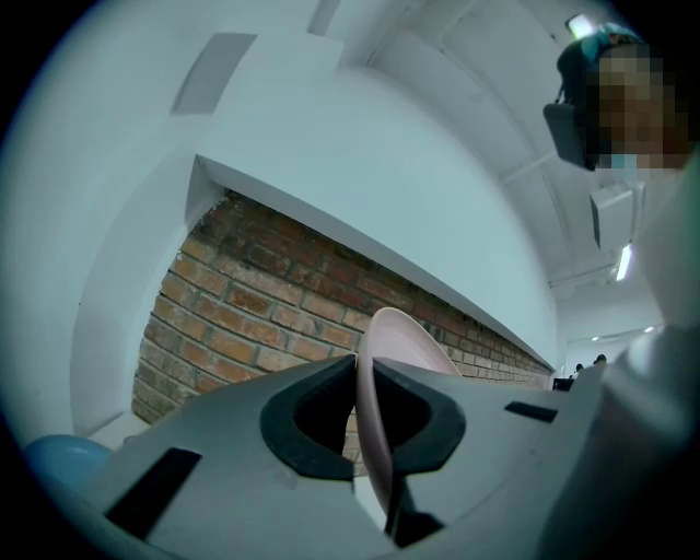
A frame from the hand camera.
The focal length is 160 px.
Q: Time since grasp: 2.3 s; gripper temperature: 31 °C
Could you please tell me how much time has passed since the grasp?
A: 2.3 s
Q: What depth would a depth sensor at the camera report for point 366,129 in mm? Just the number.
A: 410
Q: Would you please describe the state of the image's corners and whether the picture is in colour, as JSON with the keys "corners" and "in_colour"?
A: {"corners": "dark", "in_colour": true}
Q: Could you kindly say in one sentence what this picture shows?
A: A wide-angle view from a gripper shows it holding a pink, dish-like object in front of a brick and white wall, with a person whose face is pixelated at the upper right.
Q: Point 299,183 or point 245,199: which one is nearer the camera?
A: point 299,183
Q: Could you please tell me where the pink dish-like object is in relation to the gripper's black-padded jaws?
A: The pink dish-like object is between the gripper's two black-padded jaws.
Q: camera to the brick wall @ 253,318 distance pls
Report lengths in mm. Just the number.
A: 355
